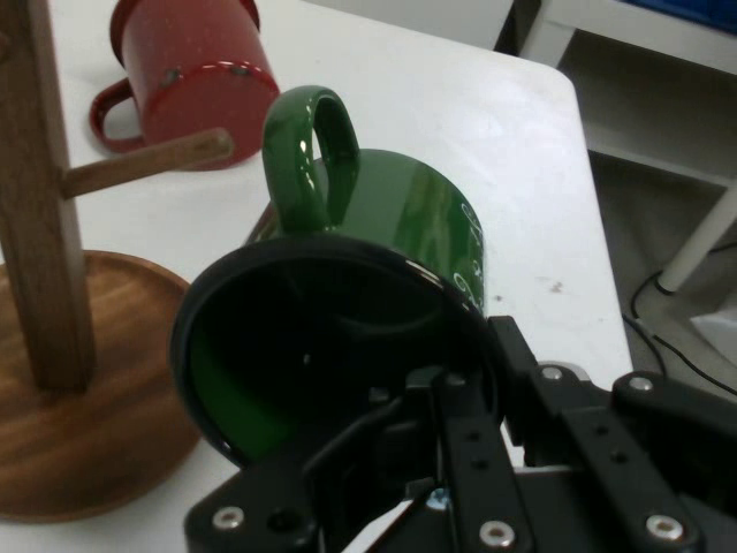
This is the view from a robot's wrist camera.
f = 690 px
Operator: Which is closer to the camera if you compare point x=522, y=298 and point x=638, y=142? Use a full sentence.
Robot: Between point x=522, y=298 and point x=638, y=142, the one closer to the camera is point x=522, y=298.
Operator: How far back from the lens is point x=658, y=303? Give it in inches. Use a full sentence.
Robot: Point x=658, y=303 lies at roughly 58.9 inches from the camera.
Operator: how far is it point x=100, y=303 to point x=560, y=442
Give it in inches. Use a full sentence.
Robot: The segment joining point x=100, y=303 and point x=560, y=442 has a length of 11.7 inches.
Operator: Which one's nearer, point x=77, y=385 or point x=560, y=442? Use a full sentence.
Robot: The nearer to the camera, of point x=77, y=385 and point x=560, y=442, is point x=560, y=442.
